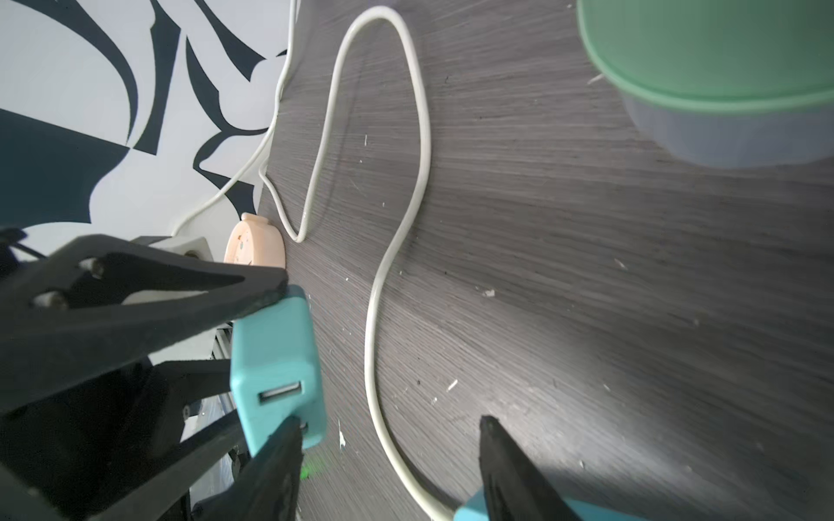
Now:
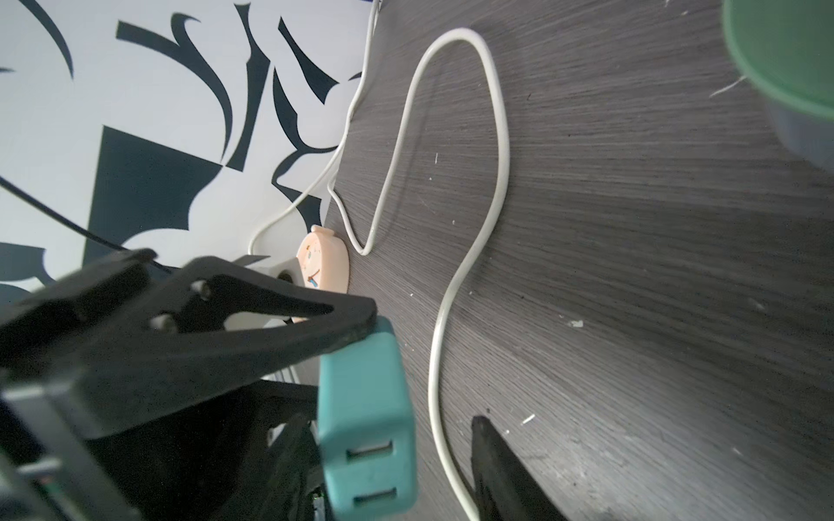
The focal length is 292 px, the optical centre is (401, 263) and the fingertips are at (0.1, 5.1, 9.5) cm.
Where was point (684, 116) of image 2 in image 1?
[569, 100]
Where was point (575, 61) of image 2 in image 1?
[484, 45]
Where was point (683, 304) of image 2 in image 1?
[569, 268]
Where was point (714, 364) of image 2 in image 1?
[591, 317]
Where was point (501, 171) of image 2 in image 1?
[423, 152]
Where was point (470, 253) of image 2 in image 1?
[398, 233]
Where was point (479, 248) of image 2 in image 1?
[407, 228]
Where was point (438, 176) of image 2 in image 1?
[368, 159]
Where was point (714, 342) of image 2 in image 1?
[591, 298]
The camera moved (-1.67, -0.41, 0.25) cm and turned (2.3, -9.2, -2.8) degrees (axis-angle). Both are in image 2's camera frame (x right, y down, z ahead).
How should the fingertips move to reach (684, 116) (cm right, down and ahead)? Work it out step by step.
In image 1: (569, 100)
Lens distortion: small
Without the rotation = (569, 100) rotated by (-2.3, 9.2, 2.8) degrees = (642, 107)
Parallax in x = 642 - 684 = -42 px
Pixels from centre = 642 - 401 = 241 px
Depth = (focal length * move right - pixels from centre * move ahead) / parallax = (292 * (-1.67) - 241 * 0.25) / (-42) = (-487.64 - 60.25) / (-42) = -547.89 / (-42) = 13.0 cm
Right of the camera: about 12.6 cm
Down from the camera: about -6.1 cm
Offset = (right, down, depth) - fingertips = (12.6, -6.1, 13.0) - (0.1, 5.1, 9.5) = (12.5, -11.2, 3.5) cm
Would the fingertips close on that exact spot? no
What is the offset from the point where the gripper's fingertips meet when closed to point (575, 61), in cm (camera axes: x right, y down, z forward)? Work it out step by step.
In image 1: (484, 45)
Lens distortion: small
Without the rotation = (484, 45) rotated by (-2.3, 9.2, 2.8) degrees = (545, 55)
Parallax in x = 545 - 575 = -30 px
Pixels from centre = 545 - 401 = 144 px
Depth = (focal length * move right - pixels from centre * move ahead) / parallax = (292 * (-1.67) - 144 * 0.25) / (-30) = (-487.64 - 36) / (-30) = -523.64 / (-30) = 17.5 cm
Right of the camera: about 10.5 cm
Down from the camera: about -11.3 cm
Offset = (right, down, depth) - fingertips = (10.5, -11.3, 17.5) - (0.1, 5.1, 9.5) = (10.4, -16.4, 8.0) cm
Would the fingertips close on that exact spot? no
